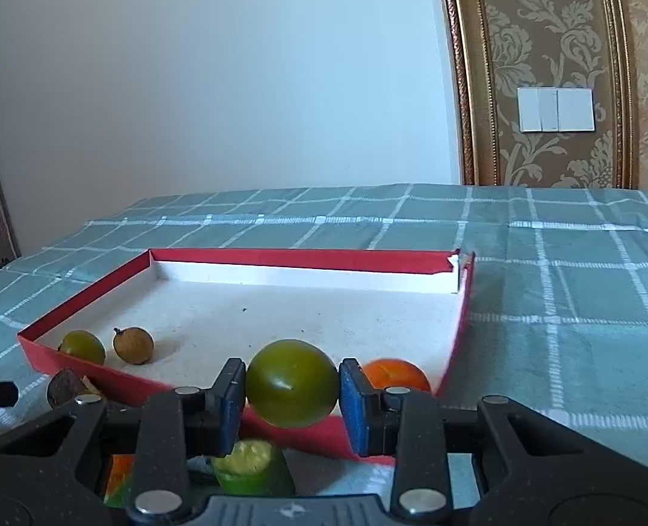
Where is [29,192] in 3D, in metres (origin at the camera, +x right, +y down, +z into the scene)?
(-0.815, -0.199, 1.050)

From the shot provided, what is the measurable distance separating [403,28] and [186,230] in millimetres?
610

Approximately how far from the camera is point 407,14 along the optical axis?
2.717 feet

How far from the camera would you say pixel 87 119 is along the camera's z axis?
0.97 meters

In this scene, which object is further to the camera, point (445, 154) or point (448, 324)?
point (445, 154)

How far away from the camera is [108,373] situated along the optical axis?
0.25 meters

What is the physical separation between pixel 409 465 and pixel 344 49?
0.93 m

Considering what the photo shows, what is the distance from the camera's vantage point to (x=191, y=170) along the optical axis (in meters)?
0.99

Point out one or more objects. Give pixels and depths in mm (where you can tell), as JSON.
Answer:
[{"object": "red box", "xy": [451, 340]}, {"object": "green fruit", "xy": [291, 383], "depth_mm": 131}]

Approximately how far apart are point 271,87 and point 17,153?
0.74m

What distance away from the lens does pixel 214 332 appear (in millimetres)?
343

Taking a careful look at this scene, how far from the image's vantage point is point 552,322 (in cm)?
29.9

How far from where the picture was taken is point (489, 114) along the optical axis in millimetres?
804

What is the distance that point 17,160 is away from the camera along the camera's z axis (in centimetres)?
101.6

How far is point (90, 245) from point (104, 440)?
630mm

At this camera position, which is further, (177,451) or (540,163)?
(540,163)

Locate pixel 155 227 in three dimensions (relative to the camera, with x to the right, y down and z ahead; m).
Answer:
(-0.263, -0.056, 0.669)

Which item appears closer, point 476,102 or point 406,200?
point 406,200
